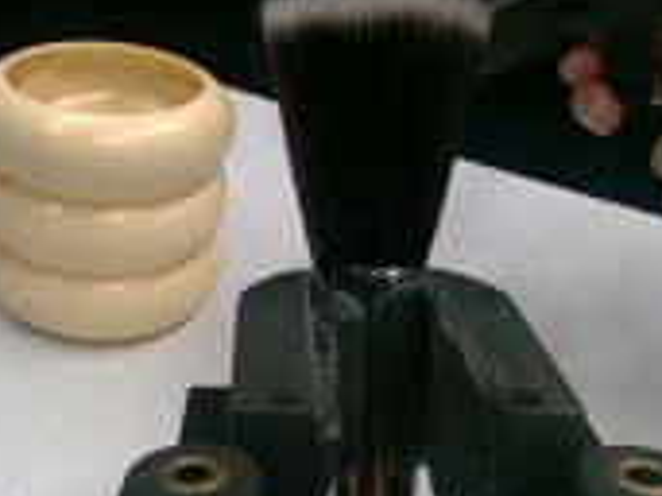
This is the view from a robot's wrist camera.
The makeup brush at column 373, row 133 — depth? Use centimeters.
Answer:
8.8 cm
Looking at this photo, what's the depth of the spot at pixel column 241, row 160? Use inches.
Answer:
20.0 in
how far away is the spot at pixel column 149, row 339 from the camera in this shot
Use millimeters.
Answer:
349 mm
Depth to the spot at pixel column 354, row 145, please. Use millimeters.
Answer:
88 mm
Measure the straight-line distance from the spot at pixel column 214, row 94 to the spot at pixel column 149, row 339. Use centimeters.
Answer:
10.5 cm
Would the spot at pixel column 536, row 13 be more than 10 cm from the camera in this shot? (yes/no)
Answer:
yes
